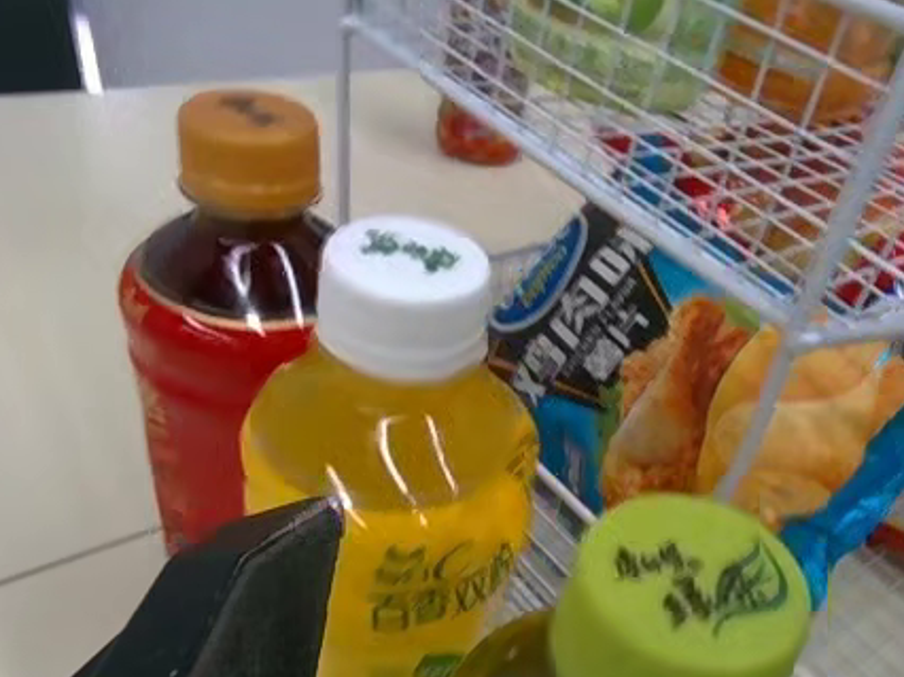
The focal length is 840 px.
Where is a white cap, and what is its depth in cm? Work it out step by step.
Pixel: (402, 302)
Edge pixels: (320, 290), (489, 307)
Apparent size = √((489 − 320)² + (307 − 290)²) = 170 px
True size ≈ 2.9 cm
Distance = focal length × true size ÷ apparent size = 840 × 2.9 ÷ 170 = 14.3 cm
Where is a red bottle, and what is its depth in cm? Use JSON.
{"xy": [219, 283], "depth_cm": 18.9}
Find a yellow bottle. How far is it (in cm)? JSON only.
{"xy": [389, 421], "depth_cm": 14.9}
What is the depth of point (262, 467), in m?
0.157
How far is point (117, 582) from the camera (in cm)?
26.2
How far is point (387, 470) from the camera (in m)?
0.149
